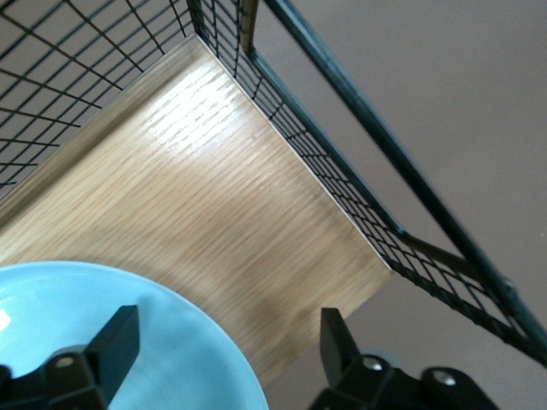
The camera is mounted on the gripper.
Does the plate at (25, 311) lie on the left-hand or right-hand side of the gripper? left
